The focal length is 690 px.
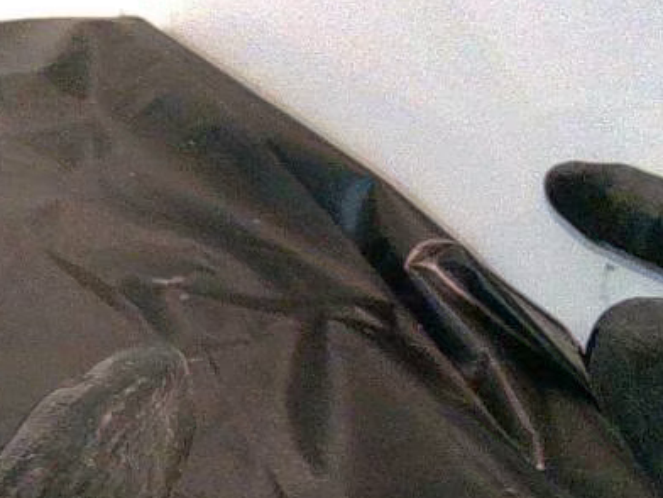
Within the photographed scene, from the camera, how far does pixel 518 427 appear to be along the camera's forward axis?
22.2cm

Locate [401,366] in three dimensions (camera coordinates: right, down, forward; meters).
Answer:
(0.025, 0.041, 0.239)

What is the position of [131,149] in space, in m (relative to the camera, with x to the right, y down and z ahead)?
(-0.095, -0.047, 0.332)

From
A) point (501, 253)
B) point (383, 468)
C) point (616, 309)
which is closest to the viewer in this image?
point (616, 309)

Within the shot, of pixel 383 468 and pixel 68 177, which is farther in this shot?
pixel 68 177

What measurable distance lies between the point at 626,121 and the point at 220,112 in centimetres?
21.0

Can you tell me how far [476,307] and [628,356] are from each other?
0.578ft

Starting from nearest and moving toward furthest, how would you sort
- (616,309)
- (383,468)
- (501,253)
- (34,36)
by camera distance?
1. (616,309)
2. (383,468)
3. (501,253)
4. (34,36)

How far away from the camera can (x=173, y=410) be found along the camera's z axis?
0.294 feet

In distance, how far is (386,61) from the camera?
0.321m

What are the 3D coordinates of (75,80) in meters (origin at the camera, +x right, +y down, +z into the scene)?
(-0.139, -0.092, 0.381)

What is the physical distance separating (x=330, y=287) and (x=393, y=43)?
121mm

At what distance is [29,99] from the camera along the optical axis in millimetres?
359

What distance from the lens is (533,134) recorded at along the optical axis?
26.7cm

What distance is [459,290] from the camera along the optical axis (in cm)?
27.2

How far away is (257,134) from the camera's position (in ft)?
1.169

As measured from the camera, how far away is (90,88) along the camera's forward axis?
0.375m

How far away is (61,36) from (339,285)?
0.269m

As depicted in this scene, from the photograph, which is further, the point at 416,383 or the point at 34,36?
the point at 34,36

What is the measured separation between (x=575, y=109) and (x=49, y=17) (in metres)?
0.355

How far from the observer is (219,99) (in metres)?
0.383

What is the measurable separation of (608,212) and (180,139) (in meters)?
0.205
